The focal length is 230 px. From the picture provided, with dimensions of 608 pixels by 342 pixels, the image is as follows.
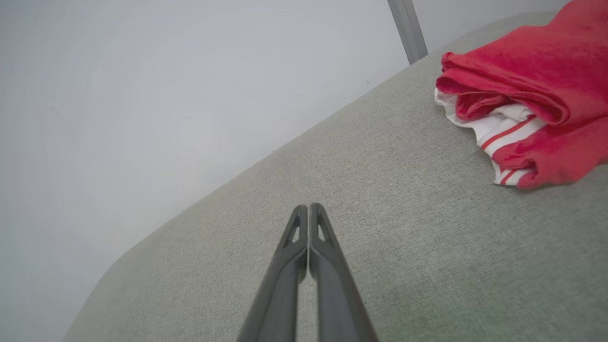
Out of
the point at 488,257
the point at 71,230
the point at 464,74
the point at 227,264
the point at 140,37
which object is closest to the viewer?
the point at 488,257

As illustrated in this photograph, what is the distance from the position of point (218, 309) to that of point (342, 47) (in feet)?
1.76

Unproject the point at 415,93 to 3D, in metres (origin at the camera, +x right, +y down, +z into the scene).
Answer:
(0.144, -0.097, 0.298)

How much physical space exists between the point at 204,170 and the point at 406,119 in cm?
52.4

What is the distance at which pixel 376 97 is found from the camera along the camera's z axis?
35.5 cm

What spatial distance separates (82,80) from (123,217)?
0.37m

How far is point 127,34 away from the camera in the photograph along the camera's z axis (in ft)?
1.47

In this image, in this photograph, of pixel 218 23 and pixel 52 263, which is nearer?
pixel 218 23

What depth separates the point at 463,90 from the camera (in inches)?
7.72

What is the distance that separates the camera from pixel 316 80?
1.811 ft

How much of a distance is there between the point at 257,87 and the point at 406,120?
379mm

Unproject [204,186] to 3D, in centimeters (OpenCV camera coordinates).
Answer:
(-27.0, 4.7, 64.6)

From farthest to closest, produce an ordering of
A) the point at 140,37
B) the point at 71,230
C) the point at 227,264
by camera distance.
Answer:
the point at 71,230 > the point at 140,37 > the point at 227,264

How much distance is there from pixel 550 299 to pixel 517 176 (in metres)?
0.07

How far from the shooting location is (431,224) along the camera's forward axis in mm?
170

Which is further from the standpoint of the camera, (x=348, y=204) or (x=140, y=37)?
(x=140, y=37)

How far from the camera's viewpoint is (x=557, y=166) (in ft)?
0.43

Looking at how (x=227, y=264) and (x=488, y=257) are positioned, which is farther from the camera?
(x=227, y=264)

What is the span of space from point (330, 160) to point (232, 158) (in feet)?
1.30

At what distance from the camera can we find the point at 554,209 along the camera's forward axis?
135 millimetres

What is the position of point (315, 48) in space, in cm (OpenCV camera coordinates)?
(2.8, -27.0, 52.0)

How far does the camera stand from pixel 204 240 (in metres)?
0.33

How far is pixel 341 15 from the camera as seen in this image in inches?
19.48
